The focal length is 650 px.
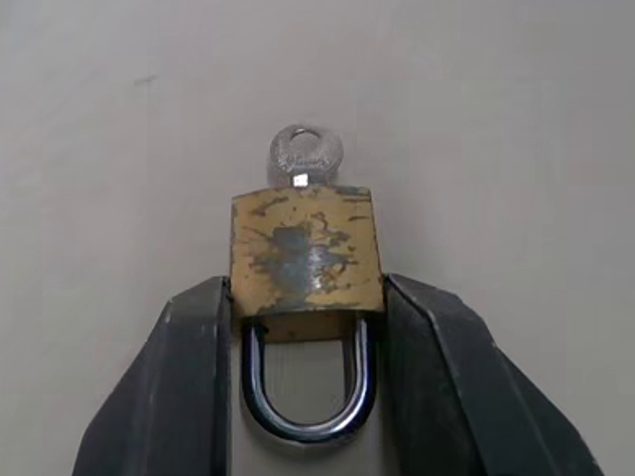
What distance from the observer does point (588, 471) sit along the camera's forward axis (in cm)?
6.5

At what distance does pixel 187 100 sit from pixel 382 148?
0.039m

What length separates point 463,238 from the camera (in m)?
0.114

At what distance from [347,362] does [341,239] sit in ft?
0.061

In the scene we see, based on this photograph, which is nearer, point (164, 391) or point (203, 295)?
point (164, 391)

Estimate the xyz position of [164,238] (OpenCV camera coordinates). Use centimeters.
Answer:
(-2.7, 0.0, 11.3)

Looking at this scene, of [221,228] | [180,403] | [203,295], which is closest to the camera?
[180,403]

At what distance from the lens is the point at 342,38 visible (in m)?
0.133

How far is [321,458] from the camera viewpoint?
0.307ft

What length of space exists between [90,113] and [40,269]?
1.39 inches

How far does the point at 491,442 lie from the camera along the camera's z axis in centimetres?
6.4

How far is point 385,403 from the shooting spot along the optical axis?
0.094m

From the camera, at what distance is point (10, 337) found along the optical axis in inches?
4.05

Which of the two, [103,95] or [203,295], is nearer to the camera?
[203,295]

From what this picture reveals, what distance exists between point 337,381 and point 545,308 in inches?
1.43

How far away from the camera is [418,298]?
0.287 ft

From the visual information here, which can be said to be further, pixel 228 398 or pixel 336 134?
pixel 336 134

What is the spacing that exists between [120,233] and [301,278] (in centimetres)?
3.9

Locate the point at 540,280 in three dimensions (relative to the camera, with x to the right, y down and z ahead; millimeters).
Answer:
(36, 7, 109)

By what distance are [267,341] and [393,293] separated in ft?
0.067

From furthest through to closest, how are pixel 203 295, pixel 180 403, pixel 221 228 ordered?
1. pixel 221 228
2. pixel 203 295
3. pixel 180 403

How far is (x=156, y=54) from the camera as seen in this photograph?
13.4 centimetres

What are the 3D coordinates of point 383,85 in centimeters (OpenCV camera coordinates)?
(1.2, -2.9, 12.7)
